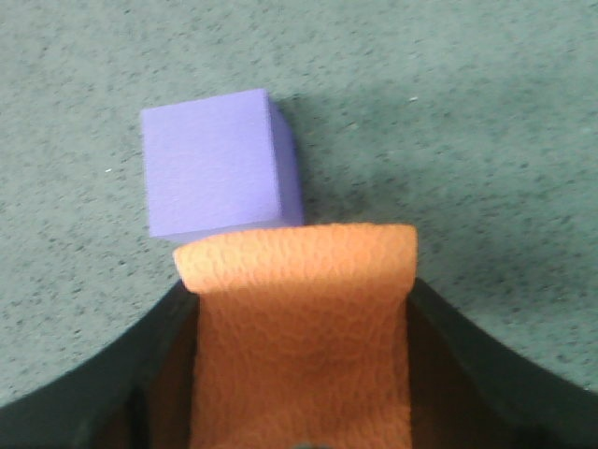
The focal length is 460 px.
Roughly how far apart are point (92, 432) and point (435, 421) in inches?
2.36

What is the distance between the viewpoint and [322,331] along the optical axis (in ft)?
0.340

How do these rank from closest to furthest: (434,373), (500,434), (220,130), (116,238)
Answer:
(500,434) < (434,373) < (220,130) < (116,238)

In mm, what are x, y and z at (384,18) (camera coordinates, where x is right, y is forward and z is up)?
(48, 263, 106)

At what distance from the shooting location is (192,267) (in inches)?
4.12

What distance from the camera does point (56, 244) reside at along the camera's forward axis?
0.277 m

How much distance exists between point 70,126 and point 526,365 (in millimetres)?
290

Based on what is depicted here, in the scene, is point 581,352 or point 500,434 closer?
point 500,434

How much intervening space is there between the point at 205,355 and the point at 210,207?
0.342 feet

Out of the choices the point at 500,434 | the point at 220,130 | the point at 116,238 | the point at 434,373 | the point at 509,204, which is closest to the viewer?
the point at 500,434

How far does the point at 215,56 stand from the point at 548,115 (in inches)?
7.44

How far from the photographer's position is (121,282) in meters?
0.265

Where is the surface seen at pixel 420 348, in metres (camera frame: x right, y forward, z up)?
(0.025, 0.096, -0.030)

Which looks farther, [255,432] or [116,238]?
[116,238]

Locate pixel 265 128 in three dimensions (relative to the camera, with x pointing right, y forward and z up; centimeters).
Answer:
(-1.5, 20.1, 3.3)

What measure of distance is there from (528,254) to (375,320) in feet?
0.505

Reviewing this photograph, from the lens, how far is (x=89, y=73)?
295 millimetres

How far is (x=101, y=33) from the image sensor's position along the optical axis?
299 millimetres

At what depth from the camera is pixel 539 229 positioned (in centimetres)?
22.7

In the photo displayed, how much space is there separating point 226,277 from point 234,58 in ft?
0.665

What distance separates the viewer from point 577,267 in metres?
0.220

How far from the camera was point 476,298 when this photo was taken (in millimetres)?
226

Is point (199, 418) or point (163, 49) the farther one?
point (163, 49)
